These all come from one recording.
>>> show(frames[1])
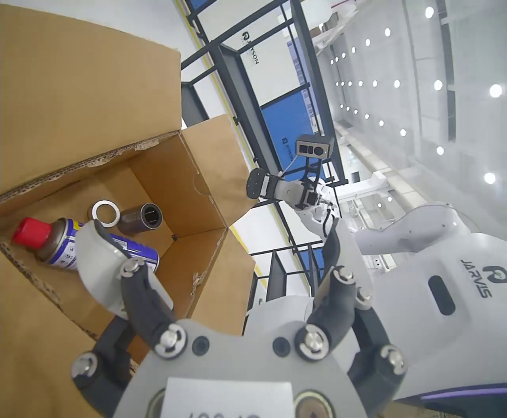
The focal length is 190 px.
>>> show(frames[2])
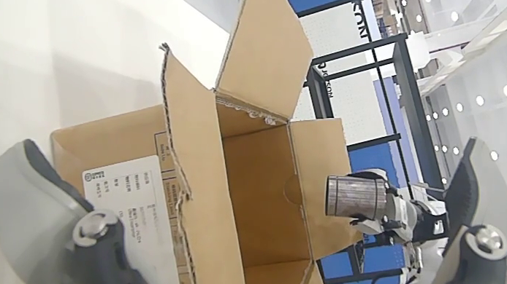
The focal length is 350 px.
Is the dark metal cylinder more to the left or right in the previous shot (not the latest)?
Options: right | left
left
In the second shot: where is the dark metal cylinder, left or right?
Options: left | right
right
